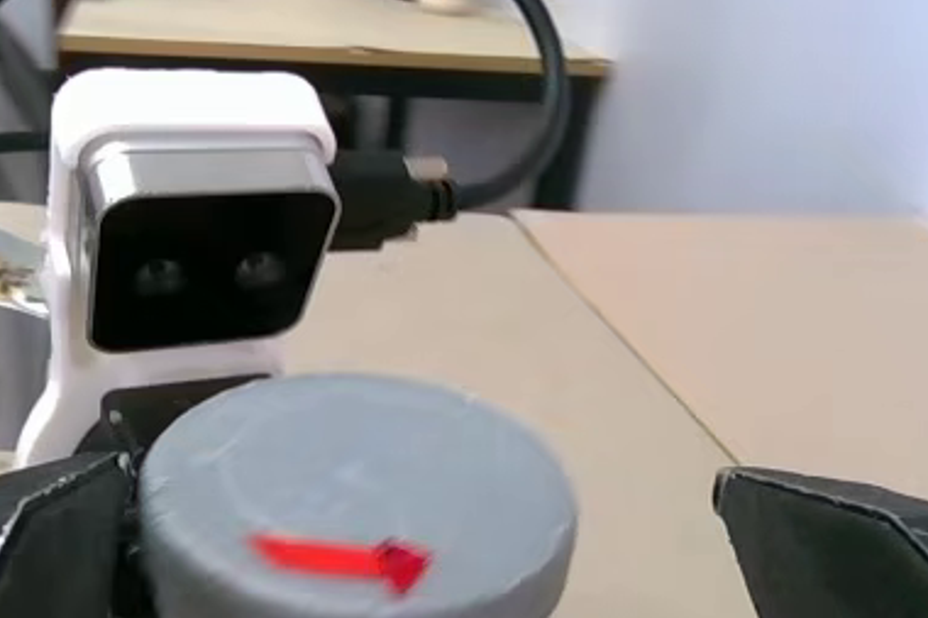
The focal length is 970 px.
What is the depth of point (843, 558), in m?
0.081
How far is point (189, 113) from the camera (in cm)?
15.6
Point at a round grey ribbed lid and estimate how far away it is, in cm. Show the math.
Location: (360, 460)
Opposite edges: (142, 531), (575, 531)
Apparent span = 575 − 142 = 433 px
Physical span ≈ 4.6 cm
Depth = focal length × physical span / apparent span = 970 × 4.6 / 433 = 10.3 cm
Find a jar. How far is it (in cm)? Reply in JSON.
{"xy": [360, 538], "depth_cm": 10.0}
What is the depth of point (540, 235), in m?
0.761
